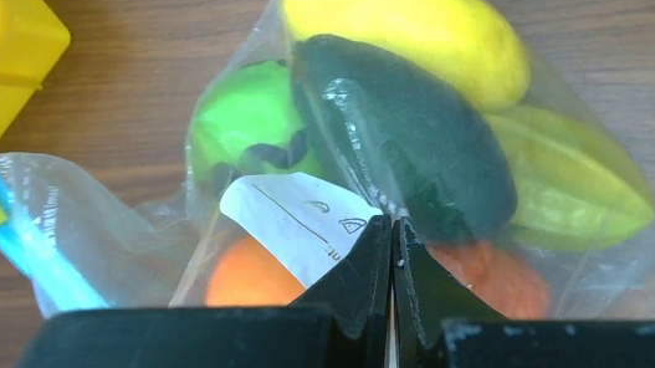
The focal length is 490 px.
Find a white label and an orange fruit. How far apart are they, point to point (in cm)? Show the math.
White label: pixel (305, 219), depth: about 15.1 cm
Orange fruit: pixel (250, 277), depth: about 15.5 cm
Difference across the image: about 2.6 cm
Depth difference = 15.5 - 15.1 = 0.4 cm
Straight-line distance = sqrt(difference across the image^2 + depth difference^2) = sqrt(2.6^2 + 0.4^2) = 2.6 cm
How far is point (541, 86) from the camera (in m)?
0.24
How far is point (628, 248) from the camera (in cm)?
22.5
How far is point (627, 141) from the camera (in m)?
0.24
